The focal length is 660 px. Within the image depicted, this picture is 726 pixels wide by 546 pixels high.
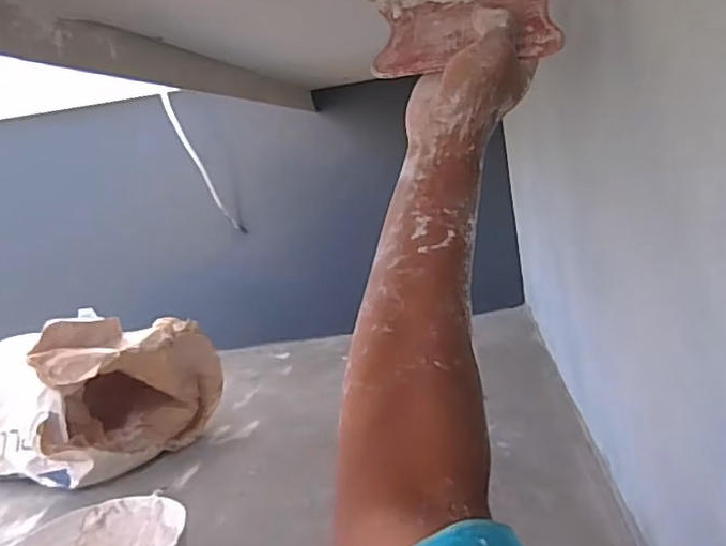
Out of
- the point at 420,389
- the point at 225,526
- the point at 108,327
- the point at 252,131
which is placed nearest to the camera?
the point at 420,389

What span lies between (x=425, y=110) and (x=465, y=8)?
0.090 m

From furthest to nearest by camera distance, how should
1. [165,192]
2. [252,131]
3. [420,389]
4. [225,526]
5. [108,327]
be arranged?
[165,192] > [252,131] > [108,327] > [225,526] > [420,389]

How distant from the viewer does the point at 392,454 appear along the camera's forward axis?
1.277 ft

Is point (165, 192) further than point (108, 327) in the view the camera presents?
Yes

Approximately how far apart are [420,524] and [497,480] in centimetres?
41.5

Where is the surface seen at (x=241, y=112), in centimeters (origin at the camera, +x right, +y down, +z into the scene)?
(-25.7, -34.2, 135.7)

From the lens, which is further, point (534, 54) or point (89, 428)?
point (89, 428)

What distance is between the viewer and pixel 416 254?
0.414 meters

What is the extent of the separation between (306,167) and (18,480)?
2.537 feet

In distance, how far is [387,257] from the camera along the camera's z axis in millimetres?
421

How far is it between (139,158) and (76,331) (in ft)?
2.697

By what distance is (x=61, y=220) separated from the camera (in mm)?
1745

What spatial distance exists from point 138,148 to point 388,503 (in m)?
1.451

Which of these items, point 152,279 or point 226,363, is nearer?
point 226,363

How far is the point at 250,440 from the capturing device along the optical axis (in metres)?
1.048

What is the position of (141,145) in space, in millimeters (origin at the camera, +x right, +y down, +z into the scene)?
(-557, -327, 1626)

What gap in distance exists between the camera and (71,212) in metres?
1.755

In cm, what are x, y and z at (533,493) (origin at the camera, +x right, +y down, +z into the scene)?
(18.2, 23.0, 73.8)

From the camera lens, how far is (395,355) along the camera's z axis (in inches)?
15.88

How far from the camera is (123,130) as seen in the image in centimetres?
164.3

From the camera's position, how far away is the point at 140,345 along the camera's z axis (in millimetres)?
944

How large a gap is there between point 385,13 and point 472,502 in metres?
0.343
